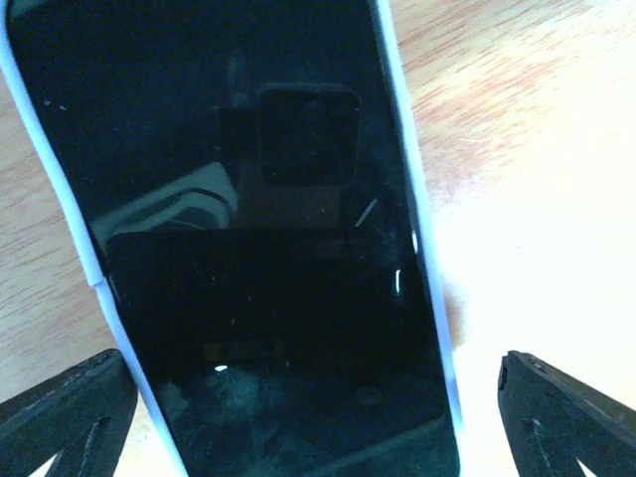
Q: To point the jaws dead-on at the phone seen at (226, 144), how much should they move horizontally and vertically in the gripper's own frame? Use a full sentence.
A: The alignment correction needed for the phone seen at (226, 144) in the gripper's frame is 0.019 m to the left and 0.054 m up.
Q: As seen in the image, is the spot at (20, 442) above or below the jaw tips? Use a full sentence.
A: The spot at (20, 442) appears below the jaw tips in the image.
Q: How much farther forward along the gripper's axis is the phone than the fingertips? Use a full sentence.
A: Only counting the approach direction, the phone is forward of the fingertip plane by 0.010 m.
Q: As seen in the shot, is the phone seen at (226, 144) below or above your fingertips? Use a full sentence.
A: In the shot, the phone seen at (226, 144) is above the fingertips.
